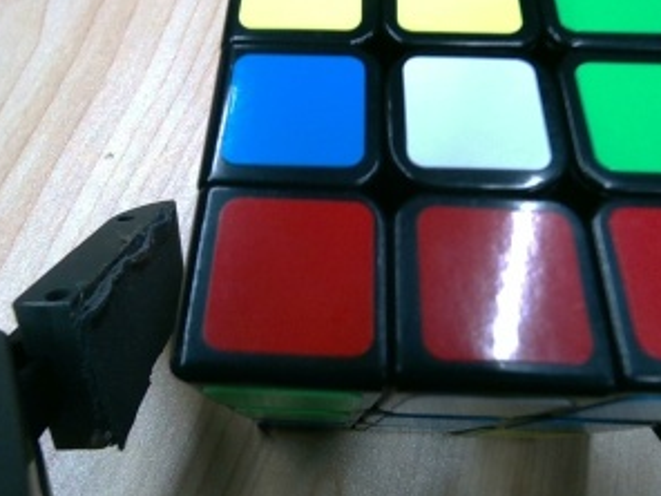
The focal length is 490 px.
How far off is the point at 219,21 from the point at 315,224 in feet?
0.36

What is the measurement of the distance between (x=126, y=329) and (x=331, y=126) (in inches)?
1.54

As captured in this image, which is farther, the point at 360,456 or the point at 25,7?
the point at 25,7

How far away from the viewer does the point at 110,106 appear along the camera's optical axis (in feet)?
0.40

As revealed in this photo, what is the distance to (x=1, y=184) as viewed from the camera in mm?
113

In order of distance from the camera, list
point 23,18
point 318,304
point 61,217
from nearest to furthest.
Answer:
point 318,304, point 61,217, point 23,18

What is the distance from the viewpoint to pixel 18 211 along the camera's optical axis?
110 mm

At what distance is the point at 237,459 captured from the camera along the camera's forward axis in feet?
0.29

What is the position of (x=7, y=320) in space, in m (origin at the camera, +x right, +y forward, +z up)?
(-0.066, 0.100, -0.015)

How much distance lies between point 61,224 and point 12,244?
0.01 metres

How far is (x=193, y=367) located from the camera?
42mm

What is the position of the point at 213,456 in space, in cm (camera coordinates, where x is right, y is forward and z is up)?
(-2.2, 9.0, -3.9)

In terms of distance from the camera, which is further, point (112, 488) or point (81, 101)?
point (81, 101)

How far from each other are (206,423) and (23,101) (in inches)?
3.73

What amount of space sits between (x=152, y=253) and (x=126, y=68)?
0.255 feet

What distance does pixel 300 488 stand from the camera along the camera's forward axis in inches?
3.44

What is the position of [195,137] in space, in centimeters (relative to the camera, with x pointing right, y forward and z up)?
(-3.3, 11.8, 2.7)

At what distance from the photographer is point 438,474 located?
0.09 meters

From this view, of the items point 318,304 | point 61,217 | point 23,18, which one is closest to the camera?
point 318,304

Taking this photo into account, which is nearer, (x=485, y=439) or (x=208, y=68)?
(x=485, y=439)

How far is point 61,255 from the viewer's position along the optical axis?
0.347 ft

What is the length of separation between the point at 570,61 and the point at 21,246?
0.11 m

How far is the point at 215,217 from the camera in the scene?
4.8 cm
